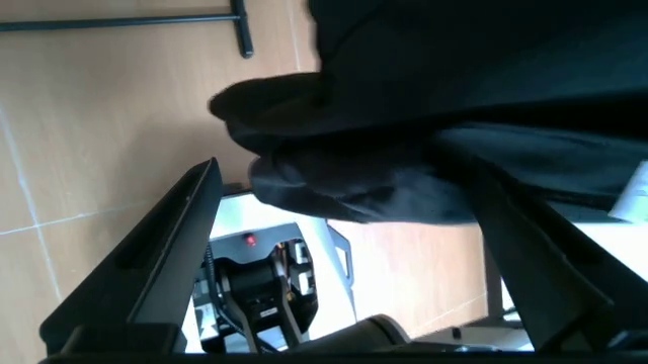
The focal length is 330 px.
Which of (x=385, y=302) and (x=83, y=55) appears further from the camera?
(x=385, y=302)

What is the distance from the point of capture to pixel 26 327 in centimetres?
90.7

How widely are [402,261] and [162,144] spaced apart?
3.472ft

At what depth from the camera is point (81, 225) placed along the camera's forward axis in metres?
0.945

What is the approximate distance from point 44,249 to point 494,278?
1807mm

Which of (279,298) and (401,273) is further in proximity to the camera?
(401,273)

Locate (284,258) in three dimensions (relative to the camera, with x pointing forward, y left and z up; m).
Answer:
(0.996, 0.112, -0.232)

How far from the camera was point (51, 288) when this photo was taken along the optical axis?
92.5cm

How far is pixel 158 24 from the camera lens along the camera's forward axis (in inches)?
38.75

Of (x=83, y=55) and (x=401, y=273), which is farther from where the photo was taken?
(x=401, y=273)

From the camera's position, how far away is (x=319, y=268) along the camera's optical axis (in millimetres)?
988

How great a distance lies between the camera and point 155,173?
1017 mm

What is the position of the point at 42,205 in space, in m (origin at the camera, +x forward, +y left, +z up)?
(0.903, 0.766, -0.069)

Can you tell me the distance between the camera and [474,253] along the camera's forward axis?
5.396 ft

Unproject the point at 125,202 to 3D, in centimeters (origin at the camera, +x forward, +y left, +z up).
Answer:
(98.8, 58.7, -6.5)

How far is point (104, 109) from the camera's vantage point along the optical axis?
94.8 centimetres

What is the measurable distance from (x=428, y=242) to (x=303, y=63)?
0.951m

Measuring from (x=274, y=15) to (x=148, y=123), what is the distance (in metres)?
0.549

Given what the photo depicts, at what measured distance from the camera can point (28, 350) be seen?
2.991ft

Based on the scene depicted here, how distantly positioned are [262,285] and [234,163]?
41.3 cm

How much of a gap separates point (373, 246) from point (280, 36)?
0.878 meters
